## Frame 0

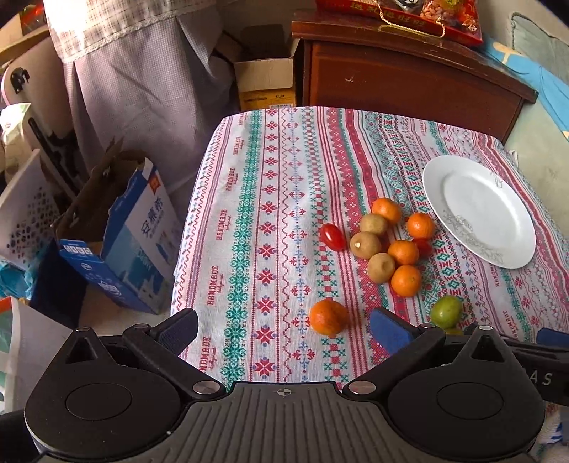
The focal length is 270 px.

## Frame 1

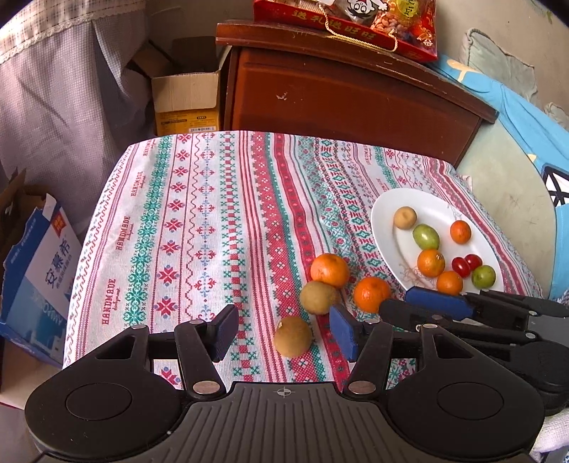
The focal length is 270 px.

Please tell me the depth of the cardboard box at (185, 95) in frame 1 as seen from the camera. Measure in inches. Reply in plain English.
That's 15.6 inches.
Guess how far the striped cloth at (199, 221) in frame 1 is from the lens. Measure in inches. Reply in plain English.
Roughly 9.8 inches.
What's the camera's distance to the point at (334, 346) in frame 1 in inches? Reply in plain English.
The camera is 7.6 inches from the point at (334, 346) in frame 1.
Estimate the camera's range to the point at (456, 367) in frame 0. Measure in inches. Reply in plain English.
The camera is 2.4 inches from the point at (456, 367) in frame 0.
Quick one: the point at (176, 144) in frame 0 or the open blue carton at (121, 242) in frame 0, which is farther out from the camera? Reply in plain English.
The point at (176, 144) in frame 0 is the farther one.
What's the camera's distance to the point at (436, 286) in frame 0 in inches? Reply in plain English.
The point at (436, 286) in frame 0 sits about 9.4 inches away.
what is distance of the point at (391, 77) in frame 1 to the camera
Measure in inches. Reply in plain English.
Looks like 11.8 inches.
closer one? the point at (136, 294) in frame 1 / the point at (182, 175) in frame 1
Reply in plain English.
Closer: the point at (136, 294) in frame 1
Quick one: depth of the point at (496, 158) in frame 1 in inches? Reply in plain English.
It's 14.1 inches away.
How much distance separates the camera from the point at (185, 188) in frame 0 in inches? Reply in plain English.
It's about 23.7 inches away.
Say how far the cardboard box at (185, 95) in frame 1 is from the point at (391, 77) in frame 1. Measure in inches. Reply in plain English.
13.6 inches or so.
